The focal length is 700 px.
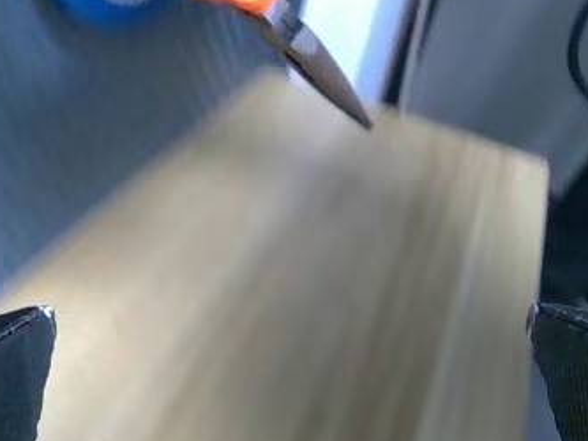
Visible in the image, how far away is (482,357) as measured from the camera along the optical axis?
41.9 cm

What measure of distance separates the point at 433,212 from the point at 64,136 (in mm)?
284

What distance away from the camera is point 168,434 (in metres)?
0.320

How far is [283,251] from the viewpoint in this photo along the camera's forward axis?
1.502 feet

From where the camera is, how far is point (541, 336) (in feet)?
0.352

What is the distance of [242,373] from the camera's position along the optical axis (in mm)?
363

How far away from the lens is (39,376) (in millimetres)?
95

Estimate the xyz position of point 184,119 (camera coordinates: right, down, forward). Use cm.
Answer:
(-8.6, -7.9, 54.4)

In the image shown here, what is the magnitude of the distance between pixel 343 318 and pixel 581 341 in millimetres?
326

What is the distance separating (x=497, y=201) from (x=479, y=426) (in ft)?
0.824

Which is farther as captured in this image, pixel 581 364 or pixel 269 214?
pixel 269 214

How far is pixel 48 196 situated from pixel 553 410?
341mm

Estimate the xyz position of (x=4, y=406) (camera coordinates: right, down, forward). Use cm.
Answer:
(-3.5, 2.3, 8.0)

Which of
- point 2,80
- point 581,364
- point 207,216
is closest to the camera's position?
point 581,364

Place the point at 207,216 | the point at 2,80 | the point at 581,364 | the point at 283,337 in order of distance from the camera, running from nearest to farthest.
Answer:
the point at 581,364
the point at 2,80
the point at 283,337
the point at 207,216

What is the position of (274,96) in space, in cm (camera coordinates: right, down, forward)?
(-1.9, -11.3, 64.8)

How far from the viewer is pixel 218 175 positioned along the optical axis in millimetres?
516

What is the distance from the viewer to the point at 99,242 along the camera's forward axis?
1.380 ft

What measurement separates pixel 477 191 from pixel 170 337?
319mm

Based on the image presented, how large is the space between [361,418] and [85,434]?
0.139m

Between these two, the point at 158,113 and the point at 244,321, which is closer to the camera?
the point at 244,321

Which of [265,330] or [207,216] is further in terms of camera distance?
[207,216]

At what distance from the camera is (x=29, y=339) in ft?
0.299
